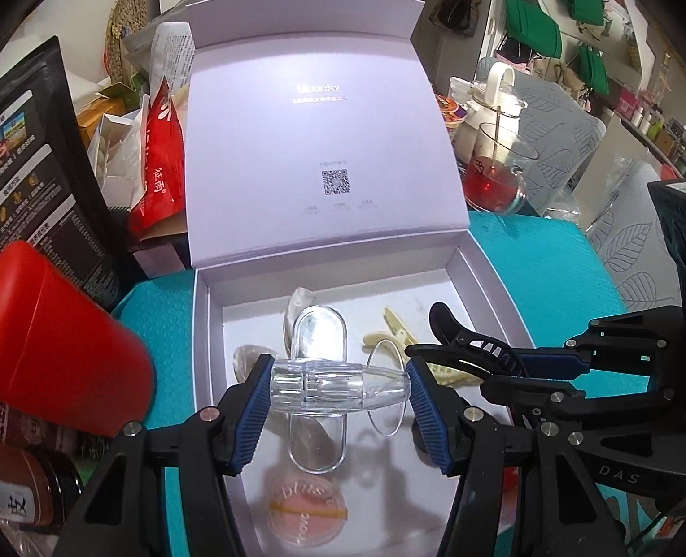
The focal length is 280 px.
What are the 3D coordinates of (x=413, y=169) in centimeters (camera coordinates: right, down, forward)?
(5.7, -8.9, 20.7)

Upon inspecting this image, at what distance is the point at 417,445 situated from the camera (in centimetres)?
16.9

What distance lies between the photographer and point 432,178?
211 millimetres

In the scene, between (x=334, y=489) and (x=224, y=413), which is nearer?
(x=224, y=413)

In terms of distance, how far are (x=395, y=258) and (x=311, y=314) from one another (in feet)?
0.380

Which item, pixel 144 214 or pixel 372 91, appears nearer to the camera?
pixel 144 214

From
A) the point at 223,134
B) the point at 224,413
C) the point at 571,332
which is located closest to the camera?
the point at 224,413

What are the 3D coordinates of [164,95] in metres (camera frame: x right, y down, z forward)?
(-0.168, -0.178, 0.178)

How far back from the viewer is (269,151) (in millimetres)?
185

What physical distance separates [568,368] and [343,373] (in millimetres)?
128

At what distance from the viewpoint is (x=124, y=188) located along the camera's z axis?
6.74 inches

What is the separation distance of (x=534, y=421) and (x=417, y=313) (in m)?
0.142

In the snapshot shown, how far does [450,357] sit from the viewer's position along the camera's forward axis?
5.28 inches

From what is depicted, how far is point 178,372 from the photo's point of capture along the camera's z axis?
18.8 cm

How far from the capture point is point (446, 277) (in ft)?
0.841

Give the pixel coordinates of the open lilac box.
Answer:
[488,272]

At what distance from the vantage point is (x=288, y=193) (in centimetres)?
18.8

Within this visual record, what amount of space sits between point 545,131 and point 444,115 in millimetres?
436
